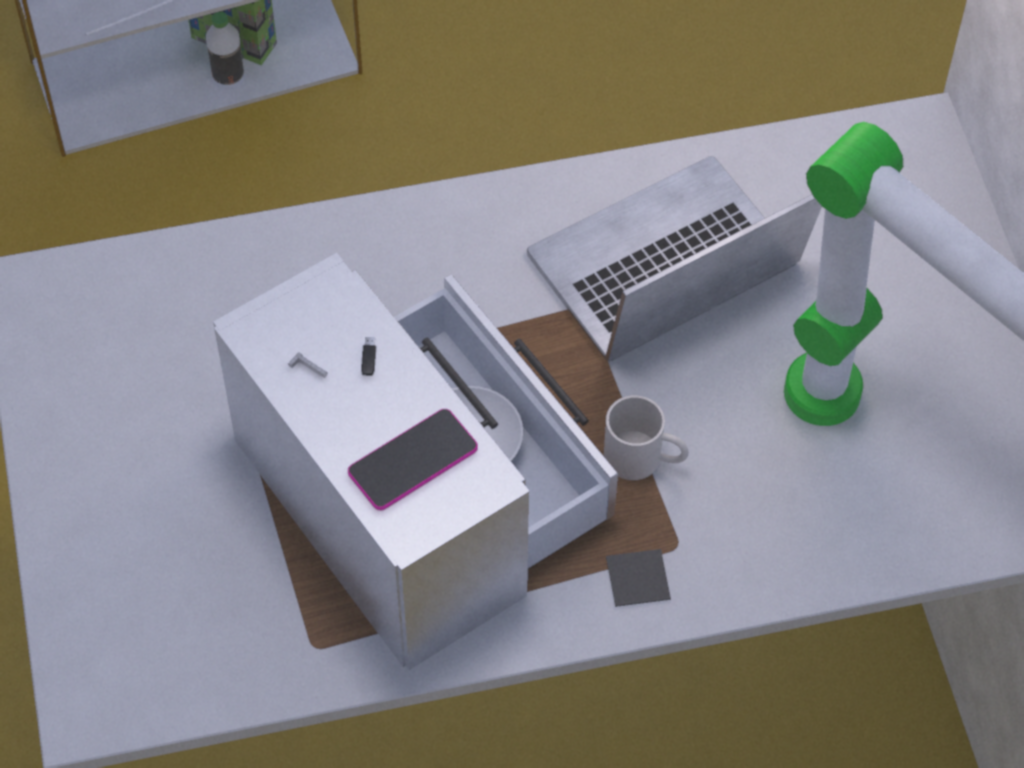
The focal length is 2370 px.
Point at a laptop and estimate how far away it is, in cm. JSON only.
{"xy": [661, 241], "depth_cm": 323.2}
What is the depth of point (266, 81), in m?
4.586
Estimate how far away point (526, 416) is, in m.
3.037
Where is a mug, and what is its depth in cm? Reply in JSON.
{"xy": [638, 438], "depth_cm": 307.8}
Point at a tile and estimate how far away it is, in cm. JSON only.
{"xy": [638, 577], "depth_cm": 297.2}
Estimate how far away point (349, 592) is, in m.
2.954
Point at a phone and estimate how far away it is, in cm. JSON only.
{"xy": [412, 459], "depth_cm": 274.5}
